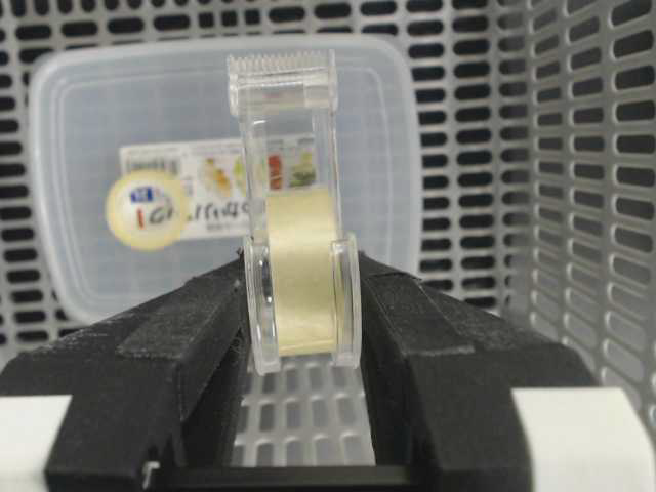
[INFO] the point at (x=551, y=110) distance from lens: 372 millimeters
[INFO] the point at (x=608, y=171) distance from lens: 322 millimeters
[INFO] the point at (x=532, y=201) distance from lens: 405 millimeters
